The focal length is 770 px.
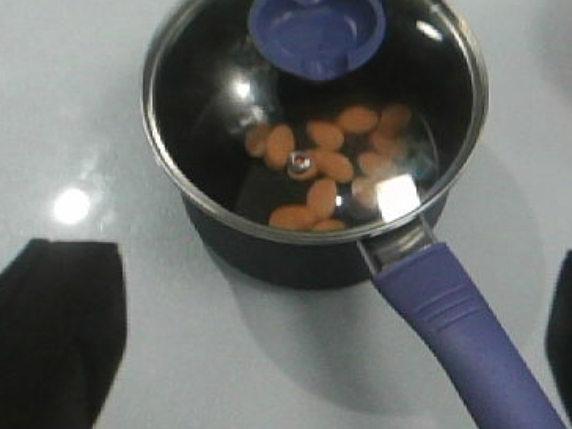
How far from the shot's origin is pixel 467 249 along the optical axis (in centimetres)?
43.6

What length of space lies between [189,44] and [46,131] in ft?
0.430

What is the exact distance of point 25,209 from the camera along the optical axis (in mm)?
456

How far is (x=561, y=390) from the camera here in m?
0.102

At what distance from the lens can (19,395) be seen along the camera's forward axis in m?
0.079

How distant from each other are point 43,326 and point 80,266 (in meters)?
0.012

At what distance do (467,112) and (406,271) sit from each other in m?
0.089

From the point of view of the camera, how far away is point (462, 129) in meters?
0.370

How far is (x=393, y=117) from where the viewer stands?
15.73 inches

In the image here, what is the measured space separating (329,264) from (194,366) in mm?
91

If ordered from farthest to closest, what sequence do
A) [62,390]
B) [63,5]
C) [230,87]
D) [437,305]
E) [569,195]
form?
[63,5]
[569,195]
[230,87]
[437,305]
[62,390]

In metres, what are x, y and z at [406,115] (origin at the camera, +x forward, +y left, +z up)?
(0.397, -0.063, 0.051)

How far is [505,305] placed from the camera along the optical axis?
1.383 ft

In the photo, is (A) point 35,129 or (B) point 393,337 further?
(A) point 35,129

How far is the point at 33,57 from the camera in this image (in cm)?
50.1

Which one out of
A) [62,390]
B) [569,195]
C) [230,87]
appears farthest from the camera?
[569,195]

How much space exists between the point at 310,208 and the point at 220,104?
0.070m

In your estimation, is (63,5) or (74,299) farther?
(63,5)

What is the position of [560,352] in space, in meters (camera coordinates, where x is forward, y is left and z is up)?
(0.103, -0.036, -0.018)

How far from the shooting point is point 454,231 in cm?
44.0

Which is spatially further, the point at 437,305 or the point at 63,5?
the point at 63,5

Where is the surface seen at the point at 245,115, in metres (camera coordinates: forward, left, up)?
(0.395, 0.021, 0.051)

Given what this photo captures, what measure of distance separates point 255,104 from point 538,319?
0.623 ft
